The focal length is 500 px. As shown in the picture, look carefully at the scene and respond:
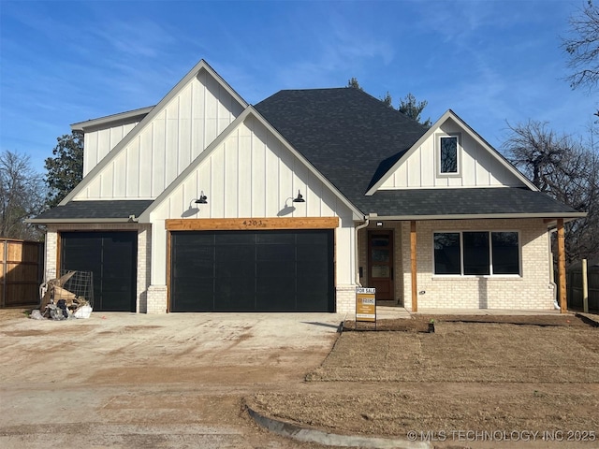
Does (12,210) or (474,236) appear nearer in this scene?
(474,236)

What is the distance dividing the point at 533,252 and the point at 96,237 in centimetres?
1367

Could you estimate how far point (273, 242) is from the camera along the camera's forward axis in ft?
49.9

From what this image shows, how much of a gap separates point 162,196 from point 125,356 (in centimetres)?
688

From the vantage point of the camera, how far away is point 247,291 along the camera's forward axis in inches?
595

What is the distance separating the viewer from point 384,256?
17500 mm

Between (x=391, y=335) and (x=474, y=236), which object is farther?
(x=474, y=236)

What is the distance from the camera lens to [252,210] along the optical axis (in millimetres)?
15164

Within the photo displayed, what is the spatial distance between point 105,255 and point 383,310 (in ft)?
29.0

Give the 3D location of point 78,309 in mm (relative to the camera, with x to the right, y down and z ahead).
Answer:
(-6295, 2409, 14242)

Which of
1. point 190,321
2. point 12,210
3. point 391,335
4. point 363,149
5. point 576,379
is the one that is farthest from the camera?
point 12,210

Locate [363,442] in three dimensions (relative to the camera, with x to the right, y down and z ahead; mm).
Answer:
(613, 2088, 4785)

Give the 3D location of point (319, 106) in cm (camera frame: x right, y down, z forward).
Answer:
(91, -538, 2277)

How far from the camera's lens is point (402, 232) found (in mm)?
16078

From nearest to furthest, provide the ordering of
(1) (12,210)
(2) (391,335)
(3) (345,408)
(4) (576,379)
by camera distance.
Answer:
(3) (345,408) < (4) (576,379) < (2) (391,335) < (1) (12,210)

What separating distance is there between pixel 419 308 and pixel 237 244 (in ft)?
19.5

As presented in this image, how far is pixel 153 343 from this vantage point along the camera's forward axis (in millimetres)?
10453

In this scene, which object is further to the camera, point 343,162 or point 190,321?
point 343,162

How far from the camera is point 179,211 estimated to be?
15.3 metres

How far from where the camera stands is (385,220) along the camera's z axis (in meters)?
14.9

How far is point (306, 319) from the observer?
44.5ft

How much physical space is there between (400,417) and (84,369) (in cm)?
553

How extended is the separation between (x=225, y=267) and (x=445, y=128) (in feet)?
27.2
